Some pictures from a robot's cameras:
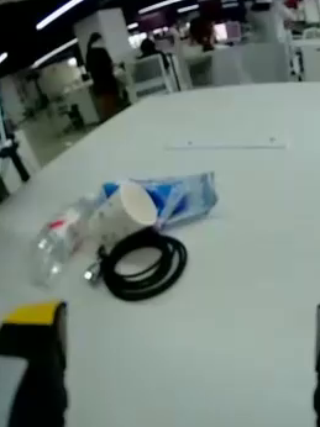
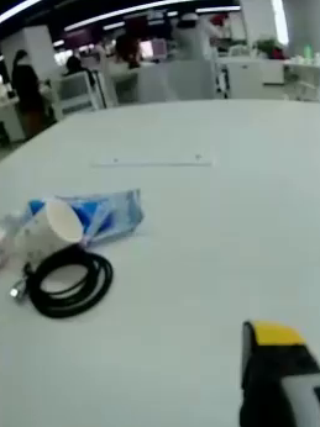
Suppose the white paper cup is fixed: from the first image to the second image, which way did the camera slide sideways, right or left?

Right.

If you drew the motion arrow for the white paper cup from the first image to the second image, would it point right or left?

Left.

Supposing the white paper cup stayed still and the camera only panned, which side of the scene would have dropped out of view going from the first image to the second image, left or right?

Left.

